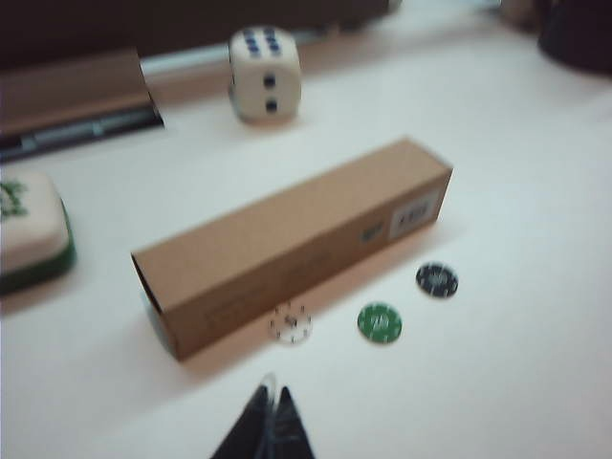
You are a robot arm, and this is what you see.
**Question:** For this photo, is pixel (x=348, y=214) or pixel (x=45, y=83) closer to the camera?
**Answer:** pixel (x=348, y=214)

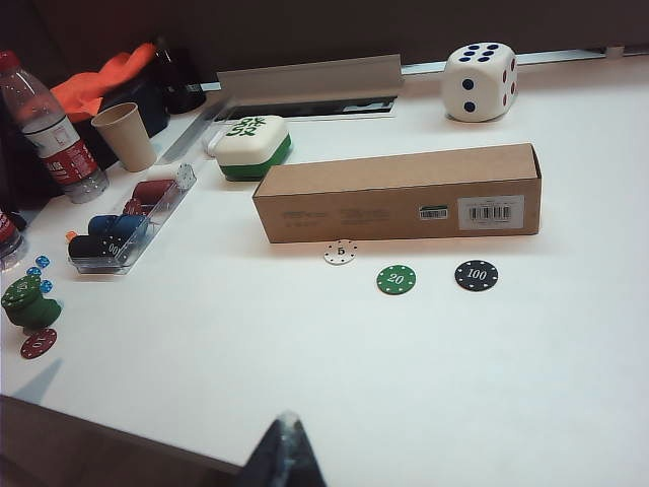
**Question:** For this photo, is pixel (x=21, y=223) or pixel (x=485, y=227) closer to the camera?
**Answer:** pixel (x=485, y=227)

